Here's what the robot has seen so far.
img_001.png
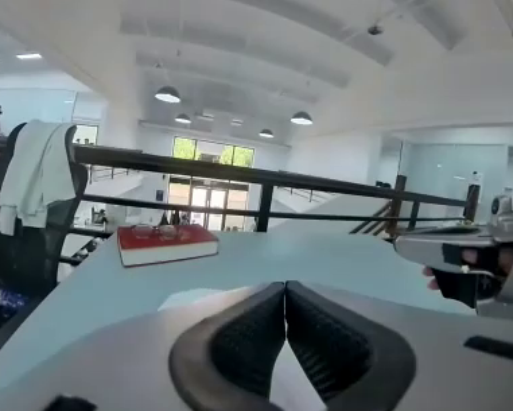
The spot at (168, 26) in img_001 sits 10.3 ft from the camera.
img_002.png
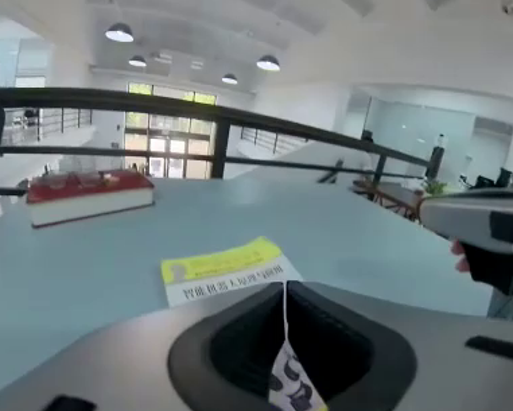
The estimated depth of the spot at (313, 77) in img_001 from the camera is 14.2 ft.
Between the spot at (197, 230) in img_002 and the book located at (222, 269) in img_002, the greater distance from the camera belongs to the spot at (197, 230) in img_002.
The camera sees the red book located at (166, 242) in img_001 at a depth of 1.8 ft.
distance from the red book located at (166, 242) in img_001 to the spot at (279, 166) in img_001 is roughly 21.3 ft
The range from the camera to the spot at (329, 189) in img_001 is 3.8 ft.
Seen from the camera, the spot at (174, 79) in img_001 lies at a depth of 16.2 ft.
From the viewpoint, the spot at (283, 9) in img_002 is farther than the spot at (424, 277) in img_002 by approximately 9.3 ft.
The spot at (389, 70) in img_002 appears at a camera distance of 8.7 ft.
